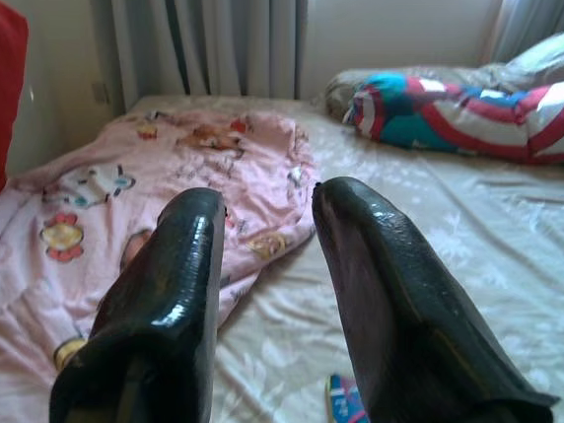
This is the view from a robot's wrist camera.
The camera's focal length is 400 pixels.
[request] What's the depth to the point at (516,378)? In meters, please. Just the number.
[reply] 0.064
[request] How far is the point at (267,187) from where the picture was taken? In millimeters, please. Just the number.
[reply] 891
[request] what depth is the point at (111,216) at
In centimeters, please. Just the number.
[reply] 74.5
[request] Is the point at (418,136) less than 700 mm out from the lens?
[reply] Nope.
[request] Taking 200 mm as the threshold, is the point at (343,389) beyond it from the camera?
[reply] Yep.
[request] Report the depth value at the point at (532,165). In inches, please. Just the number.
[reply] 43.6
